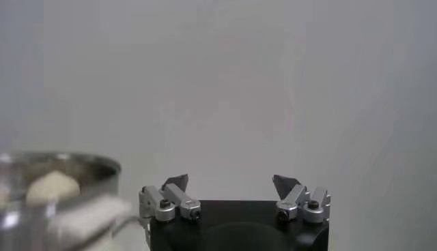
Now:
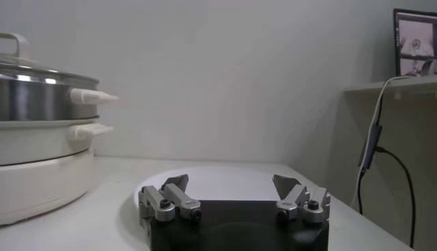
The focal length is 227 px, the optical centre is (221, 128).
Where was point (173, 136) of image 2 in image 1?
hidden
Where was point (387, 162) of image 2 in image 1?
out of view
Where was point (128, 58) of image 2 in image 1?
[190, 126]
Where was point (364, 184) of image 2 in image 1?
out of view
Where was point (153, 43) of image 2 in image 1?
[220, 109]
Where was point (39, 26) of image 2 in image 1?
[110, 92]
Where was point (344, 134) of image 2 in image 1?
out of view
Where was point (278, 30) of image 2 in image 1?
[425, 83]
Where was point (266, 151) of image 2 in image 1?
out of view
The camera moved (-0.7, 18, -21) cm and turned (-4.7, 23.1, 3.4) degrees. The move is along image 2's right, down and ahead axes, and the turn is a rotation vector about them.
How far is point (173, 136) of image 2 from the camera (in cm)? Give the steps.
In image 1: hidden, so can't triangulate
Depth ≈ 73.7 cm
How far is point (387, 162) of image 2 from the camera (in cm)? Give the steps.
In image 1: out of view, so can't triangulate
Depth ≈ 81.9 cm
